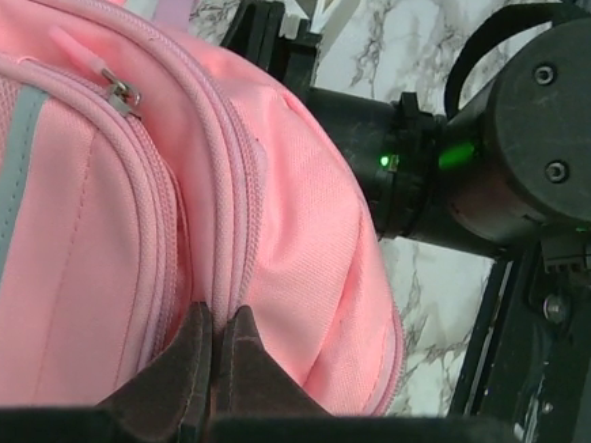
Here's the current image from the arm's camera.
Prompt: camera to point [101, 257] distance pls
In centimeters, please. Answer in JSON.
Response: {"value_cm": 14.6}

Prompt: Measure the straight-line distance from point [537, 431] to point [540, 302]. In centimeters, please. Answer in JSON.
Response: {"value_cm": 12.5}

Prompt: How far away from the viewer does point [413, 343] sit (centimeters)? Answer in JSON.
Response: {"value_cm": 47.3}

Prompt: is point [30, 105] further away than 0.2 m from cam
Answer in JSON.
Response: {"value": false}

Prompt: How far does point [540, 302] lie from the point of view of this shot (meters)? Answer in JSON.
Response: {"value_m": 0.546}

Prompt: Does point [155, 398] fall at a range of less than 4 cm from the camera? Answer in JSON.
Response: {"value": false}

